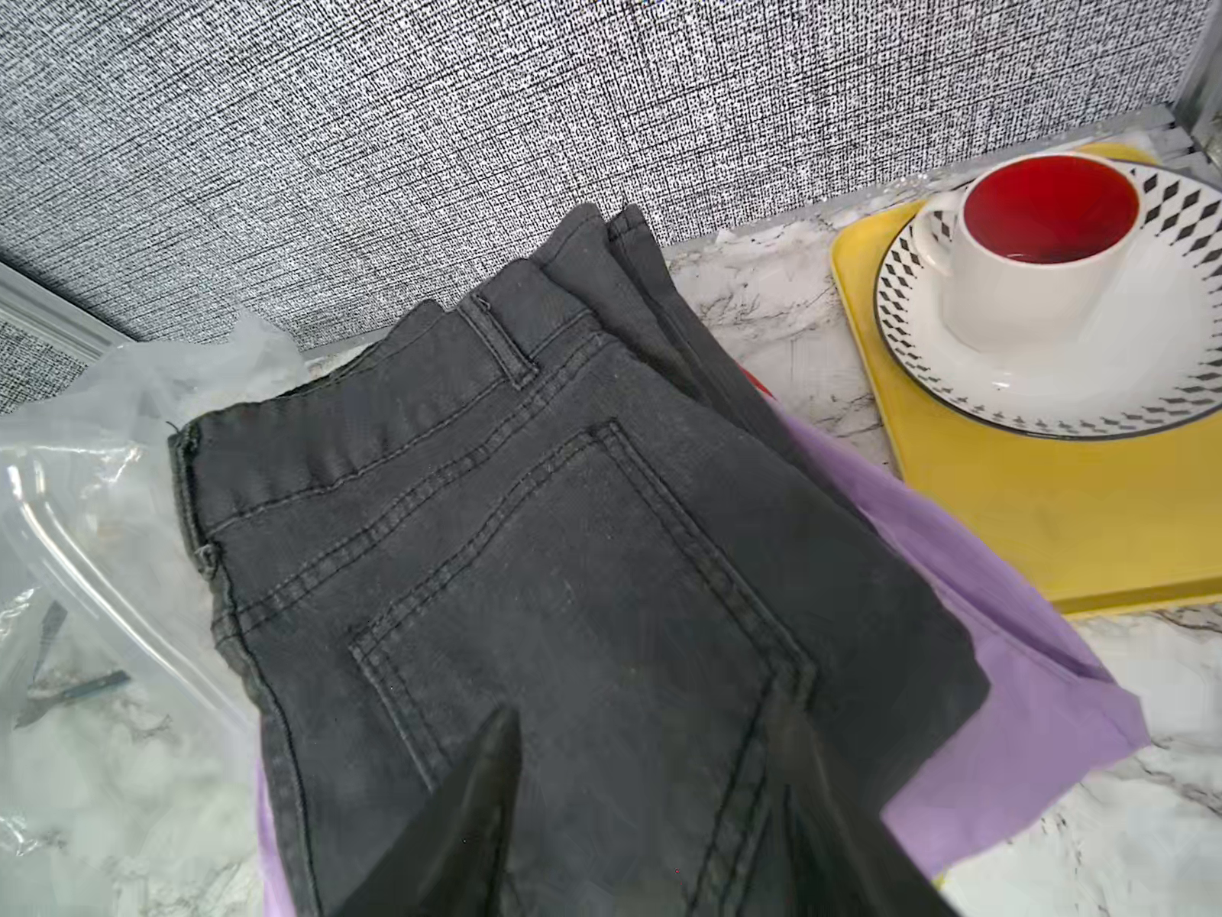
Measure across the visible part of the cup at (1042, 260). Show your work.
Actual span ≈ 10.7 cm
Edge pixels: (1006, 162), (1071, 337)
Apparent span = √((1071 − 1006)² + (337 − 162)²) = 187 px
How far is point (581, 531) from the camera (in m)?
0.176
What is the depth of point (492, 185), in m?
0.475
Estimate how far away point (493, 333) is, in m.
0.234
